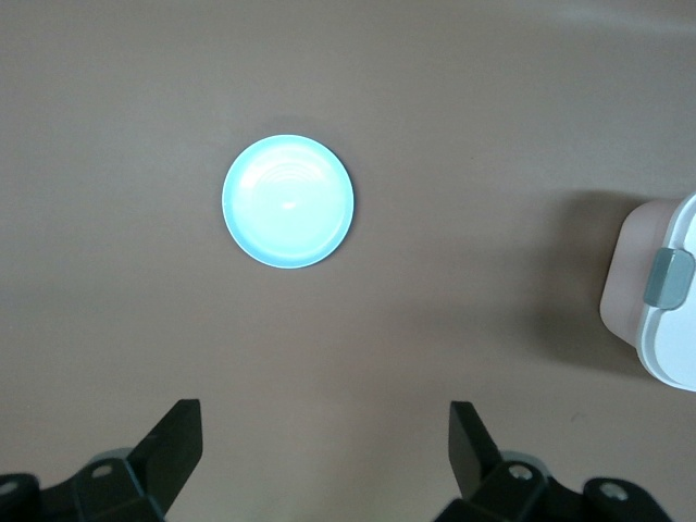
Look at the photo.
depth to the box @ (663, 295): 45.0 cm
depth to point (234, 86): 58.4 cm
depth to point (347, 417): 65.1 cm
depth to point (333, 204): 59.6 cm
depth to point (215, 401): 65.7 cm
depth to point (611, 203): 58.6 cm
